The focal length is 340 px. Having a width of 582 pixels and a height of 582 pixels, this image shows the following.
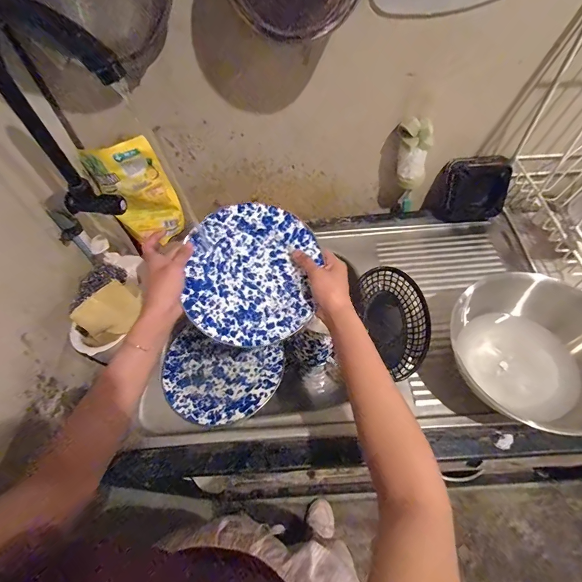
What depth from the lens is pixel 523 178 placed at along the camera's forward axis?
2.293 ft

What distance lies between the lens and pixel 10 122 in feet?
1.418

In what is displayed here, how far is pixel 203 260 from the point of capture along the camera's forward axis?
50.0 centimetres

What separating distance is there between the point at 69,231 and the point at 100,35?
290 mm

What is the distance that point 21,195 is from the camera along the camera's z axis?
1.509 feet

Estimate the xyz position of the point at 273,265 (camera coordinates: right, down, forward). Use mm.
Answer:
(-27, -38, 505)

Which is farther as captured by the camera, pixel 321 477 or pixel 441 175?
pixel 321 477

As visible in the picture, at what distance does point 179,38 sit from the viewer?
19.19 inches

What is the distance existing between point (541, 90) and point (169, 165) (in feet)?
2.231

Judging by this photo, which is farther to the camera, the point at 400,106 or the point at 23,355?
the point at 400,106

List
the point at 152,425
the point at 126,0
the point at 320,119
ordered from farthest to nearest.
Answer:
the point at 320,119
the point at 152,425
the point at 126,0

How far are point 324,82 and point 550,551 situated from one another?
5.053ft

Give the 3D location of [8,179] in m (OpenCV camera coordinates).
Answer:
(-0.361, -0.142, 0.432)

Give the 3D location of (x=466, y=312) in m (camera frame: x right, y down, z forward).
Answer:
(0.291, 0.035, 0.564)

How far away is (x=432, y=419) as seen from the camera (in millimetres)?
513

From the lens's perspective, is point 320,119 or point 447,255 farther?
point 447,255

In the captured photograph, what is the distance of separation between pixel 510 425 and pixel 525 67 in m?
0.563

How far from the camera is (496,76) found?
1.827ft

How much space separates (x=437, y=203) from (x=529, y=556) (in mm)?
1231

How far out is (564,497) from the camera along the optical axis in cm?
117.6

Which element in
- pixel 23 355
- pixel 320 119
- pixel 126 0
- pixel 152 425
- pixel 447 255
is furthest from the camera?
pixel 447 255

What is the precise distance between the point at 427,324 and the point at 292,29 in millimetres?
476

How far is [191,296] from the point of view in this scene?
0.483 metres
